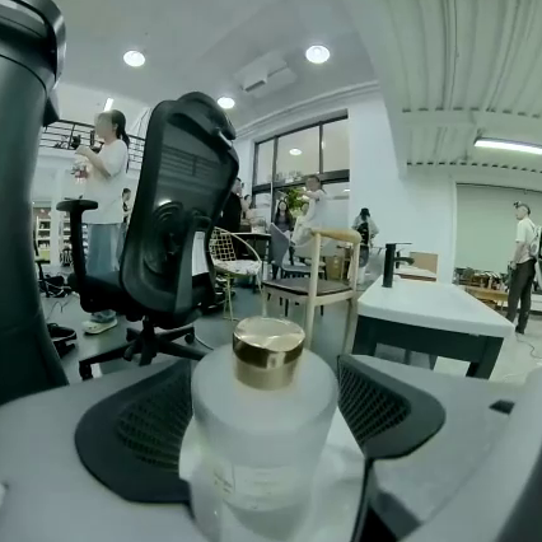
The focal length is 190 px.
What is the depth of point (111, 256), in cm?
102.7
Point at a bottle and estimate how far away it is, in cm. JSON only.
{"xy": [264, 396], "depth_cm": 6.2}
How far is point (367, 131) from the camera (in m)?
3.696
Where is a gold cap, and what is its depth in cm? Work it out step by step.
Pixel: (269, 360)
Edges: (232, 347), (298, 358)
Size in the image = √((298 - 232)² + (358 - 347)²) = 67 px
Real size ≈ 2.3 cm
Distance from the camera = focal length · real size / size in the image = 190 · 2.3 / 67 = 6.5 cm
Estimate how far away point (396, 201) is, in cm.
361.5
